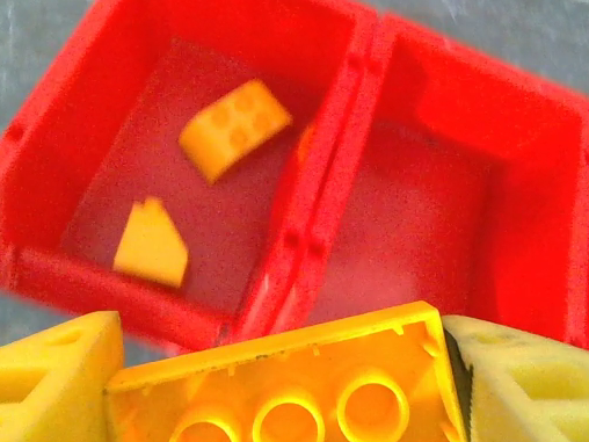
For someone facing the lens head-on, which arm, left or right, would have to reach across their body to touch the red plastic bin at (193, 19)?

left

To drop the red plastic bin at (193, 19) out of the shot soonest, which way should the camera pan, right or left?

right

